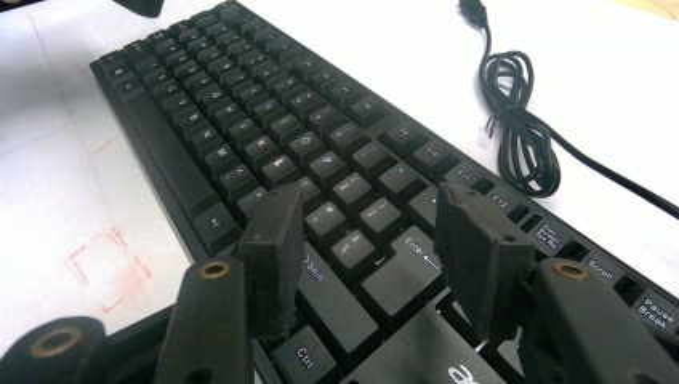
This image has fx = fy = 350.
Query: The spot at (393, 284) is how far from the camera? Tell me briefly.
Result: It's about 128 mm away.
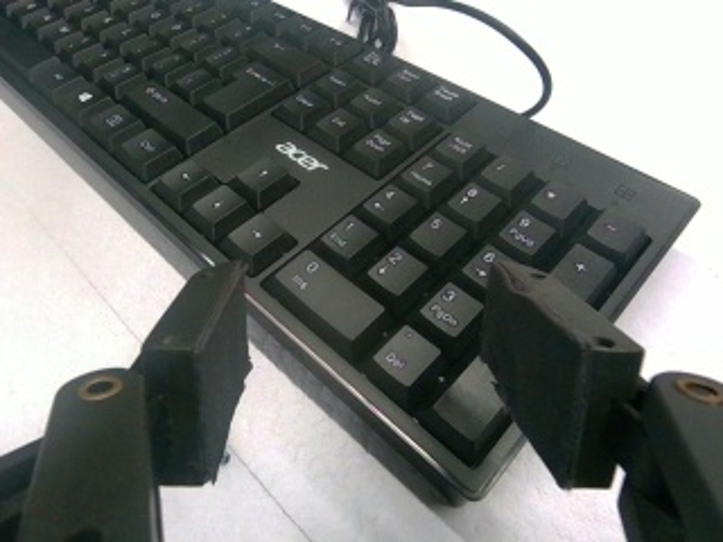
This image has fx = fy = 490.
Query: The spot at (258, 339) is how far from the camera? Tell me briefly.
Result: It's about 148 mm away.
